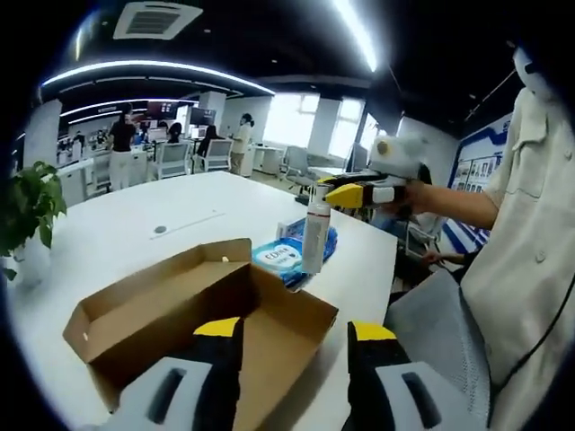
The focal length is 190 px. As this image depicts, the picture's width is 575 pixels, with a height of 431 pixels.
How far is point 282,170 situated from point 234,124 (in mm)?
2543

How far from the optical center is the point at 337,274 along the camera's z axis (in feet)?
1.495

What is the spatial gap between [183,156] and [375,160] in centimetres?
270.0

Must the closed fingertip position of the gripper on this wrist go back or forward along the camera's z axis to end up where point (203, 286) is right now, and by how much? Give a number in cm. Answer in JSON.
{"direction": "forward", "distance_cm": 9.7}

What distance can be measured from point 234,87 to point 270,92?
1.085 metres

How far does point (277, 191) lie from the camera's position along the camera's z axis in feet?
3.190

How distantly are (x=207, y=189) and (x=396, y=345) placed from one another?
915 mm

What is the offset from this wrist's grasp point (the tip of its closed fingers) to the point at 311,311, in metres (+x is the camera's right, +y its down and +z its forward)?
(0.024, 0.060, 0.131)

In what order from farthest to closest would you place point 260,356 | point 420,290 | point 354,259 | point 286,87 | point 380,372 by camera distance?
point 286,87
point 354,259
point 420,290
point 260,356
point 380,372

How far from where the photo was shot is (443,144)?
2881 mm

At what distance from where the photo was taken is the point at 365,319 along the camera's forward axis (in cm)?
33.7

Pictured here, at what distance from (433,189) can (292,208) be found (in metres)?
0.590

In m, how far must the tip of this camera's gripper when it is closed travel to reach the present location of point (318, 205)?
0.136

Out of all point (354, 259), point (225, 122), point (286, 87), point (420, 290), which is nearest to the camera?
point (420, 290)

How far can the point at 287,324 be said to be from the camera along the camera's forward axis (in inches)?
11.36

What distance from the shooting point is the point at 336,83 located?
300.4cm

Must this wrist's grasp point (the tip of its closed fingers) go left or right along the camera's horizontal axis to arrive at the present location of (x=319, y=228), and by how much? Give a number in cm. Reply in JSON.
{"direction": "right", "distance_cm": 3.1}

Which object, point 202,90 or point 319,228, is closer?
point 319,228

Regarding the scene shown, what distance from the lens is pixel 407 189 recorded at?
0.248 metres

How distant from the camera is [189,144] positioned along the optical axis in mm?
2060

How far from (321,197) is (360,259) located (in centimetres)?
37.4

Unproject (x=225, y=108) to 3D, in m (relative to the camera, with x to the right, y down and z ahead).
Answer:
(-2.366, -4.182, 4.923)

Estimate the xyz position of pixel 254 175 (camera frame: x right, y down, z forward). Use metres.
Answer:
(-0.987, -1.390, 4.254)

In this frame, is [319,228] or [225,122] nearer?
[319,228]

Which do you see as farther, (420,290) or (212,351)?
(420,290)

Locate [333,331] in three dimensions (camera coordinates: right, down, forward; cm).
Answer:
(6.6, 17.3, 30.0)

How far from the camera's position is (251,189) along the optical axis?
0.923 m
